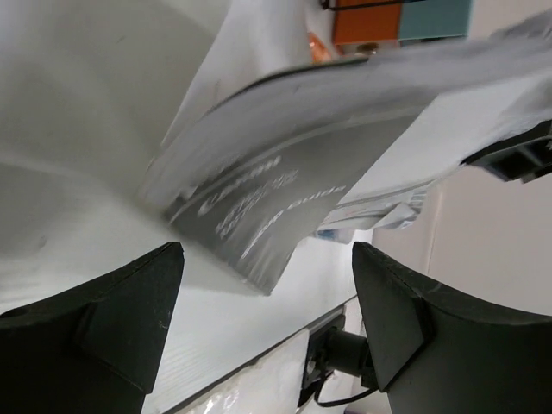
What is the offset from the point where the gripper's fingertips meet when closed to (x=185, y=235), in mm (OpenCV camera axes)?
(-54, -1, 69)

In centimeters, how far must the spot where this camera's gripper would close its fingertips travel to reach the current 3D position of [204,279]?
11.4

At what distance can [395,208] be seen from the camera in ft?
0.938

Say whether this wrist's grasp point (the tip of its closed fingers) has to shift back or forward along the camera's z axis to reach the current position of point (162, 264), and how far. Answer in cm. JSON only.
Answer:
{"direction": "back", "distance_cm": 2.4}

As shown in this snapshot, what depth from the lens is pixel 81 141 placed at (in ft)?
0.496

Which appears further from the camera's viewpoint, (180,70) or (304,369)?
(304,369)

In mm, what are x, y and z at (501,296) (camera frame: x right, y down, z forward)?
(487, 185, 730)

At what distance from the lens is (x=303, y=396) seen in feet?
1.626

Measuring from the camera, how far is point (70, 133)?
14.6cm

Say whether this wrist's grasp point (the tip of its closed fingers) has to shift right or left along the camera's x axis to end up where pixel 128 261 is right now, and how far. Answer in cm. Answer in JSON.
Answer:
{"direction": "left", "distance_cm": 7.6}

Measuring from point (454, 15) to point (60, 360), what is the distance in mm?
428

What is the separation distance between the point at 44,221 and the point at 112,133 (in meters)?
0.051

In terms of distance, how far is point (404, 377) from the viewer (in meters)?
0.087

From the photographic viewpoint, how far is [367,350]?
51.6 cm

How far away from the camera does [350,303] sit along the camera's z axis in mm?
689

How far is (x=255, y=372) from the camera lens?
13.37 inches

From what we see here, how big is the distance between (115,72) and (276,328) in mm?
306

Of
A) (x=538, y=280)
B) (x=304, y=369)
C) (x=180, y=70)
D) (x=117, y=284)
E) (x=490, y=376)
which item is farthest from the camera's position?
(x=538, y=280)

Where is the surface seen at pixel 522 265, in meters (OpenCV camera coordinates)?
(0.524, 0.115, 0.717)

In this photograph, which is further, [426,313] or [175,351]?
[175,351]

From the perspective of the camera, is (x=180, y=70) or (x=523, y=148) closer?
(x=180, y=70)

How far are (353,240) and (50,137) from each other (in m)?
0.572

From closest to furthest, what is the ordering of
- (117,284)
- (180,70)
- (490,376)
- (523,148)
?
(490,376) < (117,284) < (180,70) < (523,148)

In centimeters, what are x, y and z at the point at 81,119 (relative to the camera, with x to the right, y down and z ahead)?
(-8.8, -4.1, 15.0)

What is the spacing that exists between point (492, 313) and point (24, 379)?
89 mm

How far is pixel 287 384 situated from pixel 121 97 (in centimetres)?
39.3

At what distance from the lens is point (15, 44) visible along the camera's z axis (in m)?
0.124
